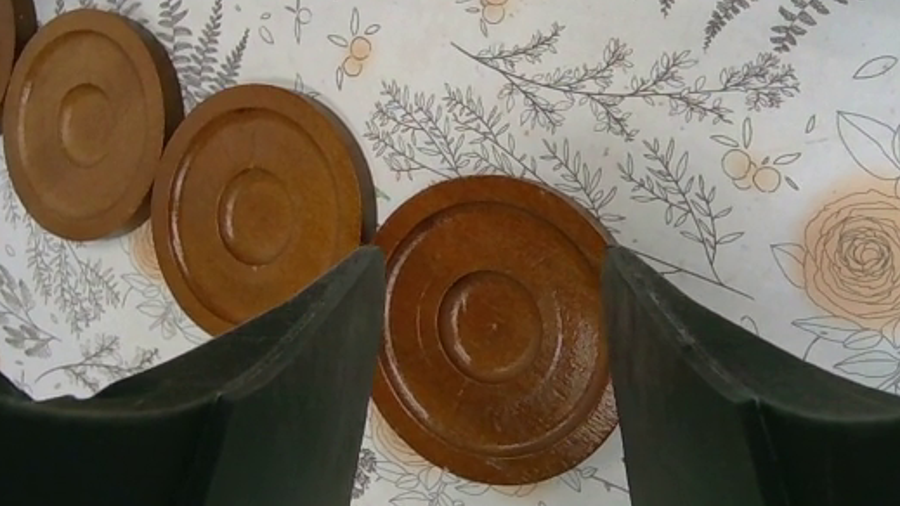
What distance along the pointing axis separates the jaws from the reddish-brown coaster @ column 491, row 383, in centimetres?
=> 1.9 centimetres
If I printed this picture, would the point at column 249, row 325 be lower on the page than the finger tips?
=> yes
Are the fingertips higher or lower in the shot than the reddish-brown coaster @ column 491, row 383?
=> higher
